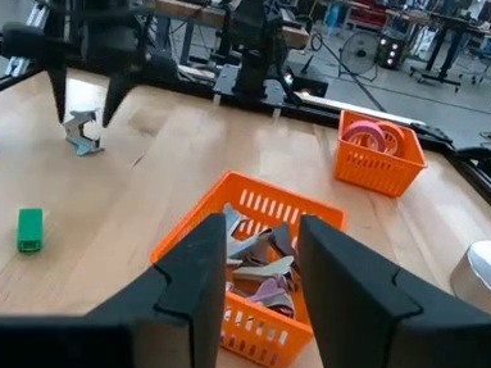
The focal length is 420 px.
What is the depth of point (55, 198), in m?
0.382
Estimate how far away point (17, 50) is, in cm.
41.0
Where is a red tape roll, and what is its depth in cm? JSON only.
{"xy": [392, 133], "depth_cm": 60.3}
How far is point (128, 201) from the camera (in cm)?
40.3
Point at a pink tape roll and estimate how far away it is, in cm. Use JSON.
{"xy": [362, 133], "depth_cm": 58.6}
